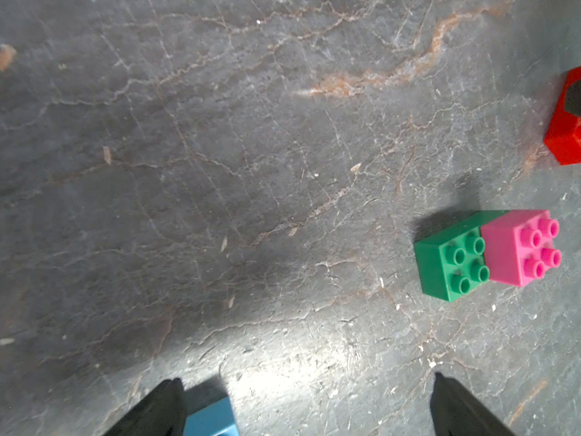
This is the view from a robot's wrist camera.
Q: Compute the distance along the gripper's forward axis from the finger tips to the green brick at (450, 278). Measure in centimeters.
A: 6.8 centimeters.
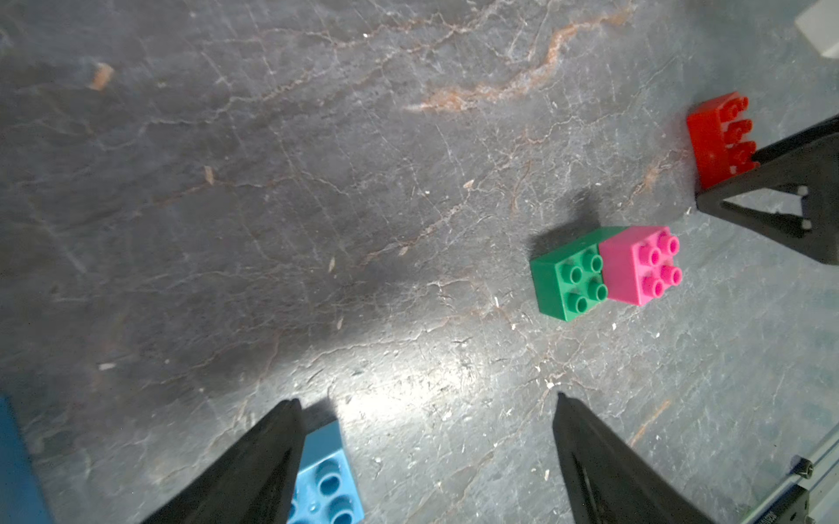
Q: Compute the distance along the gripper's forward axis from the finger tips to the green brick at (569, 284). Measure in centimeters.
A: 7.0 centimeters.
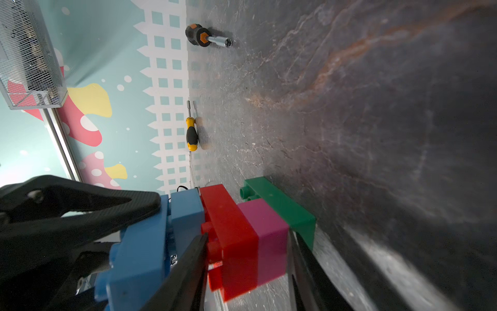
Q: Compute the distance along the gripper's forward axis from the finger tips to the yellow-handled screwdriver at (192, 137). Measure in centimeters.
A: 40.1 centimeters.
